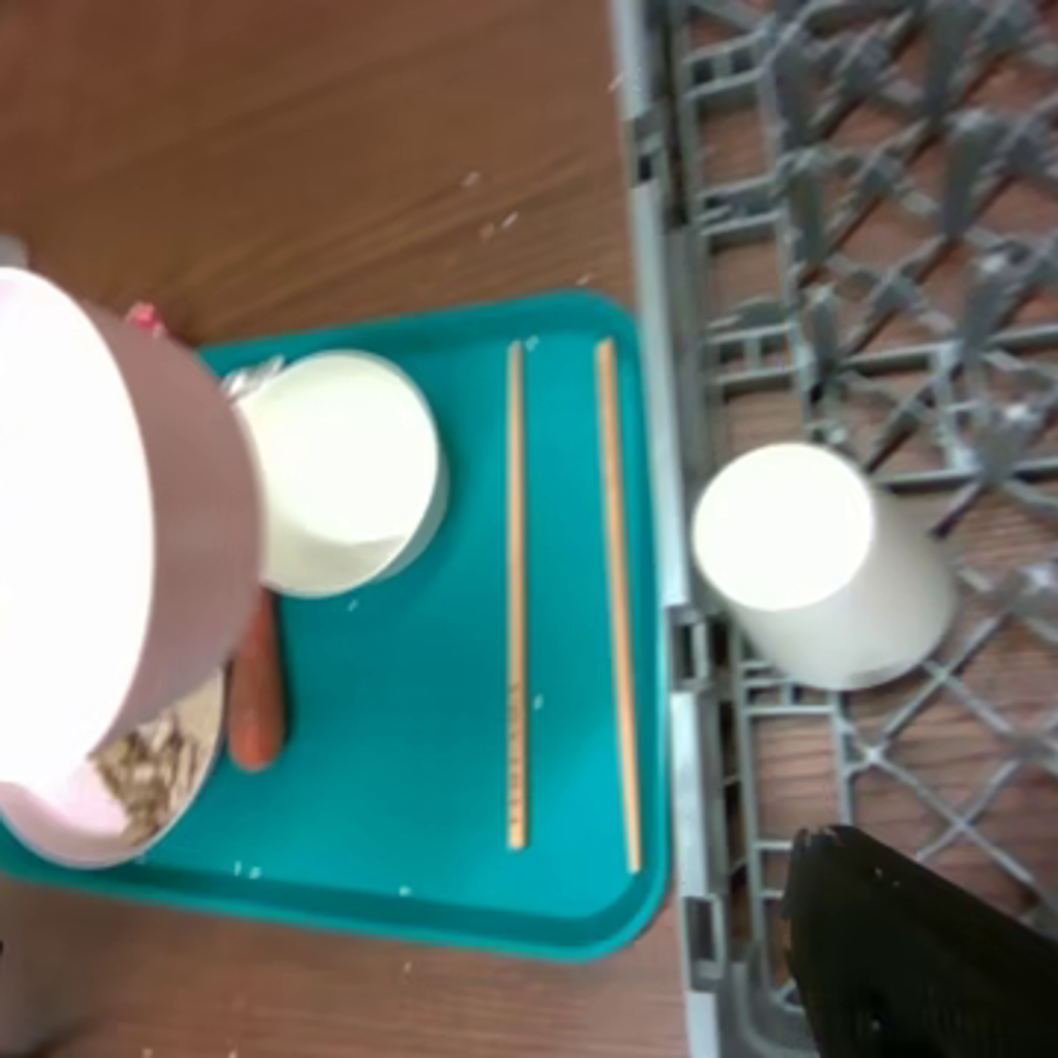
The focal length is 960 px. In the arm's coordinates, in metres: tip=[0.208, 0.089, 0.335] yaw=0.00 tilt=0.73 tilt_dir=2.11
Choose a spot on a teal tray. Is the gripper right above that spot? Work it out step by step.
Teal tray: pixel (351, 839)
Spot straight below the gripper: (712, 755)
Gap right in the image ≈ -0.184 m
Gap up in the image ≈ -0.050 m
Image right, in the arm's axes = (cos(yaw), sin(yaw)) = (cos(0.00), sin(0.00)) = (1.000, 0.000)
Image up, in the arm's axes = (-sin(yaw), cos(yaw)) = (0.000, 1.000)
Move = gap right * image right + gap up * image up = -0.184 * (1.000, 0.000) + (-0.050) * (0.000, 1.000) = (-0.184, -0.050) m
New position = tip + move = (0.208, 0.089) + (-0.184, -0.050) = (0.024, 0.039) m
Distance to move = sqrt((-0.184)^2 + (-0.050)^2) = 0.191 m
Lined up (within 0.02 m)? 0.191 >= 0.02, so no
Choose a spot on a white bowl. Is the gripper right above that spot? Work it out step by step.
White bowl: pixel (336, 412)
Spot straight below the gripper: (712, 755)
Gap right in the image ≈ -0.173 m
Gap up in the image ≈ 0.156 m
Image right, in the arm's axes = (cos(yaw), sin(yaw)) = (cos(0.00), sin(0.00)) = (1.000, 0.000)
Image up, in the arm's axes = (-sin(yaw), cos(yaw)) = (0.000, 1.000)
Move = gap right * image right + gap up * image up = -0.173 * (1.000, 0.000) + 0.156 * (0.000, 1.000) = (-0.173, 0.156) m
New position = tip + move = (0.208, 0.089) + (-0.173, 0.156) = (0.035, 0.245) m
Distance to move = sqrt((-0.173)^2 + 0.156^2) = 0.233 m
Lined up (within 0.02 m)? 0.233 >= 0.02, so no
